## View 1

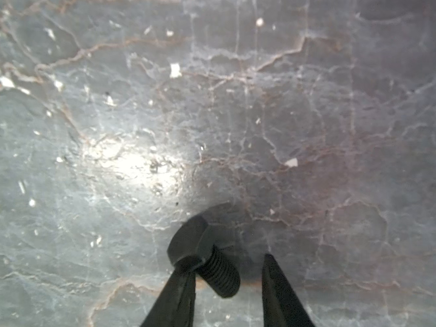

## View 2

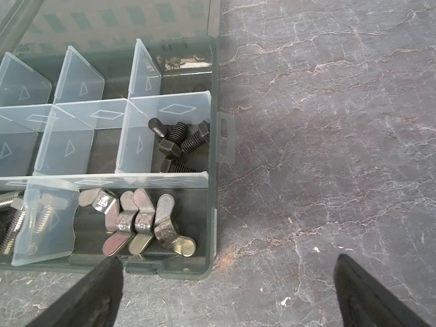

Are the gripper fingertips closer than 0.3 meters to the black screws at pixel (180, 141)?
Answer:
Yes
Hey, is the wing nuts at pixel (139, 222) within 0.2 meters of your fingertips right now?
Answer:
Yes
